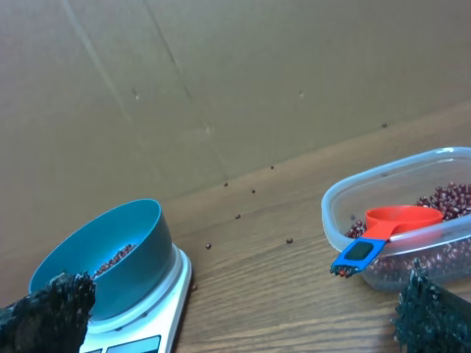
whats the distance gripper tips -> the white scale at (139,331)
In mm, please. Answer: 301mm
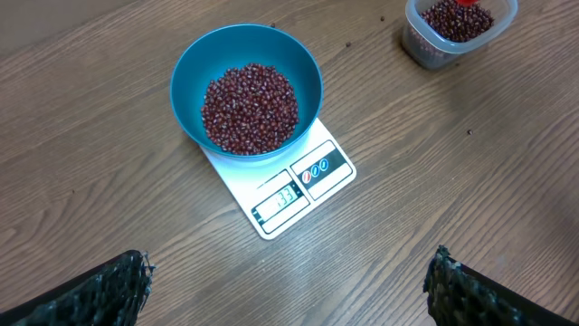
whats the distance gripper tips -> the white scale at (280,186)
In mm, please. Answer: 280mm
